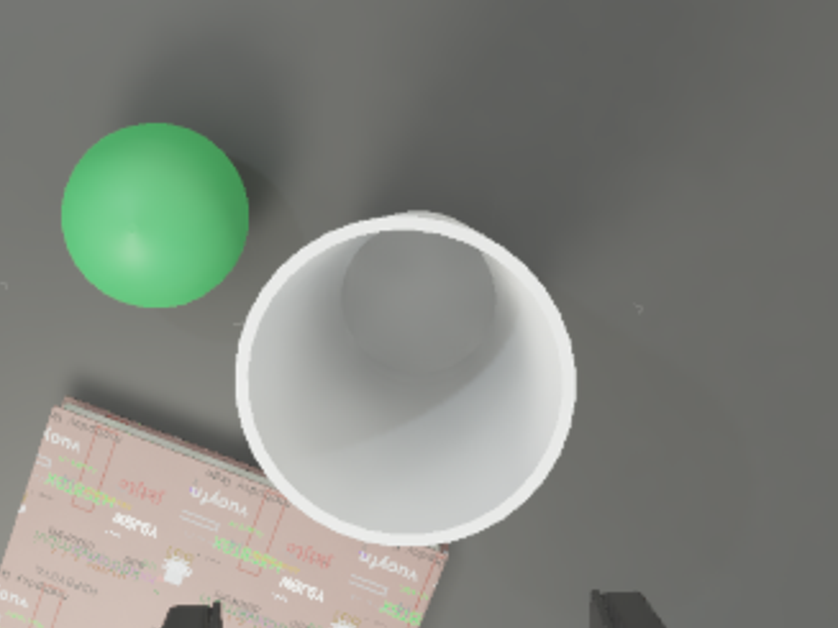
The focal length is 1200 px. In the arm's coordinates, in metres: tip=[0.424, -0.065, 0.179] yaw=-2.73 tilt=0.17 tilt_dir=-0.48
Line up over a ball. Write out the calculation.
Ball: at (155, 216)
Spot straight below the gripper: (434, 316)
Error right in the picture ~ -0.078 m
Error up in the picture ~ 0.039 m
Picture right, in the arm's axes = (cos(yaw), sin(yaw)) = (cos(-2.73), sin(-2.73)) = (-0.916, -0.400)
Picture up, in the arm's axes = (-sin(yaw), cos(yaw)) = (0.400, -0.916)
Move = error right * picture right + error up * picture up = -0.078 * (-0.916, -0.400) + 0.039 * (0.400, -0.916) = (0.087, -0.005) m
New position = tip + move = (0.424, -0.065) + (0.087, -0.005) = (0.511, -0.070) m
Length of the move = sqrt(0.087**2 + (-0.005)**2) = 0.087 m
Lined up already (within 0.02 m)? 0.087 >= 0.02, so no
